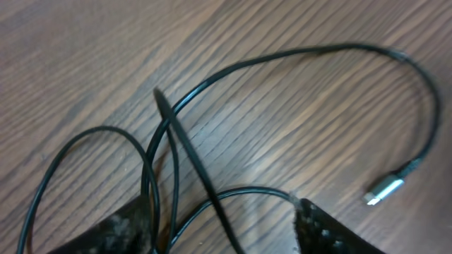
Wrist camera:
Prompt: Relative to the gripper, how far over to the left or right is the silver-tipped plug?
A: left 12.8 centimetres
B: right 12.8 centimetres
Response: B

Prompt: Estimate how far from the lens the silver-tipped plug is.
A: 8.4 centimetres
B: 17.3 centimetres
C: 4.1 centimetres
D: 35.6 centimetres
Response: B

